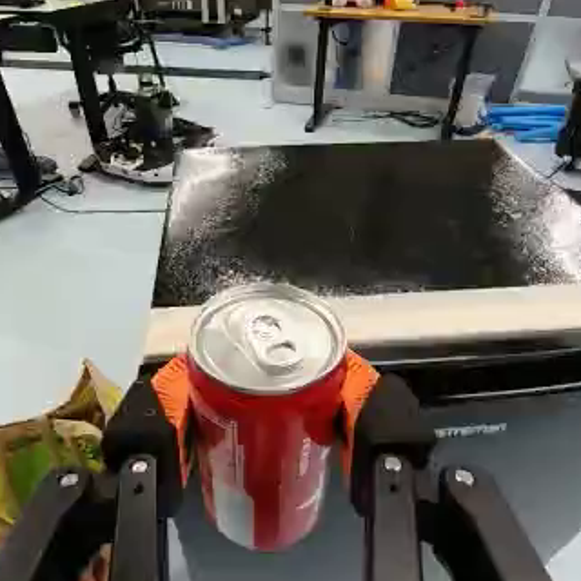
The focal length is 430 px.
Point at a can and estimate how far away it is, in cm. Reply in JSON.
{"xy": [264, 462], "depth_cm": 15.1}
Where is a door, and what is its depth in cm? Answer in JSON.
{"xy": [536, 462], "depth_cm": 37.5}
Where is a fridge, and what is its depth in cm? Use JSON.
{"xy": [345, 224], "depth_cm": 44.7}
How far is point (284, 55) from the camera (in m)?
3.162
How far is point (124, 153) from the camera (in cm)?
227.1
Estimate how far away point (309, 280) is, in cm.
37.3
